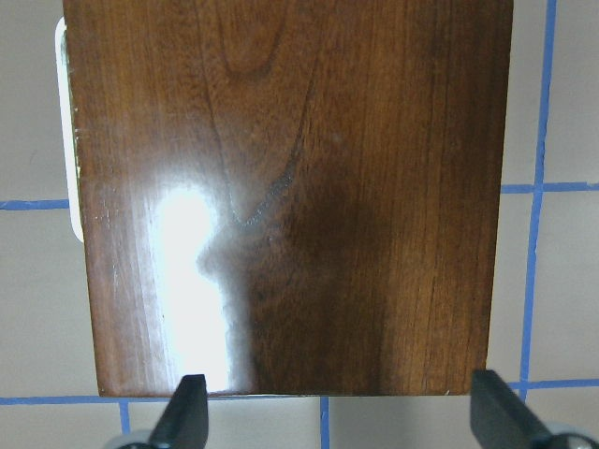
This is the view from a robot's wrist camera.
Prompt: Depth reading at pixel (436,405)? Reply in plain English.
Response: Depth: 542 millimetres.

Prompt: Is pixel (497,387) more remote from the camera than pixel (379,391)?
Response: no

Prompt: Depth check: is pixel (489,253) in front of pixel (182,384) from the camera's point of view?
Response: no

Prompt: Is pixel (0,224) more distant from the camera than 1000 millimetres?
Response: no

Prompt: Depth reading at pixel (175,198)? Reply in plain English.
Response: I'd say 274 millimetres.

Prompt: Between pixel (436,405) and pixel (379,391), how far is it? Reply in plain English.
Response: ~290 millimetres

